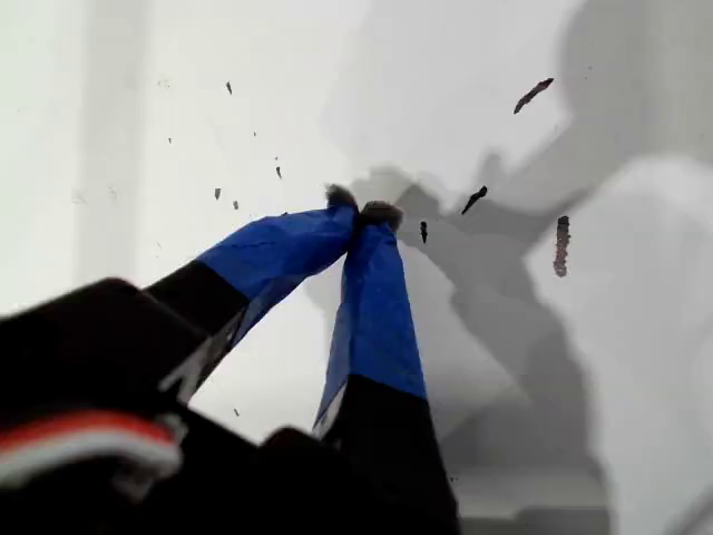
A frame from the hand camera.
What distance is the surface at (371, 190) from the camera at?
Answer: That's 0.184 meters.
